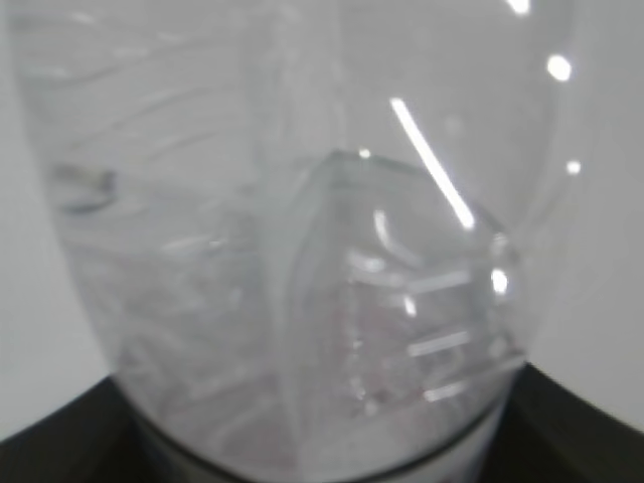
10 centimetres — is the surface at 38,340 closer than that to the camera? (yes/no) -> No.
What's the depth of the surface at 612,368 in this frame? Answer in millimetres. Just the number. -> 255
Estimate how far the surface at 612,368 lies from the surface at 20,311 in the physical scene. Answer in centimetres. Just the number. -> 27.7
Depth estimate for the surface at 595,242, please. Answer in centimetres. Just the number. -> 28.1
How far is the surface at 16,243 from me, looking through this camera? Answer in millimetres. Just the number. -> 320
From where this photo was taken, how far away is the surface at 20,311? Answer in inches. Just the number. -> 7.8
